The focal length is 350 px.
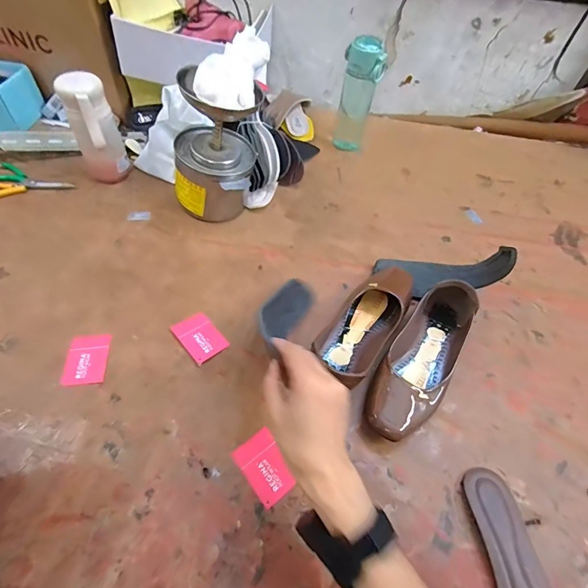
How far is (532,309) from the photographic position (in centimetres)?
57.5

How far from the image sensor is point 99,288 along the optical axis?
0.542 meters

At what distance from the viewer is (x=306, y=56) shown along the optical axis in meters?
0.886

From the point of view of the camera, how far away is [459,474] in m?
0.421

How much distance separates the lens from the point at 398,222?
2.311 feet

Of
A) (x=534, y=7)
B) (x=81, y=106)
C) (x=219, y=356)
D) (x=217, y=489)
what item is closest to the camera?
(x=217, y=489)

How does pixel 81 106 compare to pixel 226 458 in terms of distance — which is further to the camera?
pixel 81 106

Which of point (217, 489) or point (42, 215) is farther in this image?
point (42, 215)

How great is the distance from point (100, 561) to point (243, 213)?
1.793 feet

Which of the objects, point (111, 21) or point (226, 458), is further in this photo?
point (111, 21)

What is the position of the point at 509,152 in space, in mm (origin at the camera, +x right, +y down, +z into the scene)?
(535, -353, 869)

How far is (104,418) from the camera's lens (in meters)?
0.435

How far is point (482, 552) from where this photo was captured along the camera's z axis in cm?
37.5

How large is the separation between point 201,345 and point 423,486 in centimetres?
33.4

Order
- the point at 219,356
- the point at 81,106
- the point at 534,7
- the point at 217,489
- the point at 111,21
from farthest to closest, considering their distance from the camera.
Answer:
the point at 534,7, the point at 111,21, the point at 81,106, the point at 219,356, the point at 217,489

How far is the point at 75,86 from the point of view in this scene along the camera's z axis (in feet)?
1.796

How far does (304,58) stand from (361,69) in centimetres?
26.9

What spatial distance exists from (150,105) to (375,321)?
69.1 centimetres

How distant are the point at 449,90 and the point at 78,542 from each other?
1.124m

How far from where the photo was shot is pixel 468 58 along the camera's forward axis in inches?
32.73

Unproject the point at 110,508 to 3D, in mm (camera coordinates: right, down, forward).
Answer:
(-200, 233, 380)

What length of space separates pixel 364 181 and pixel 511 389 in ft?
1.640

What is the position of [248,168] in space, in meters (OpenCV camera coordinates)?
(-0.080, -0.222, 0.616)
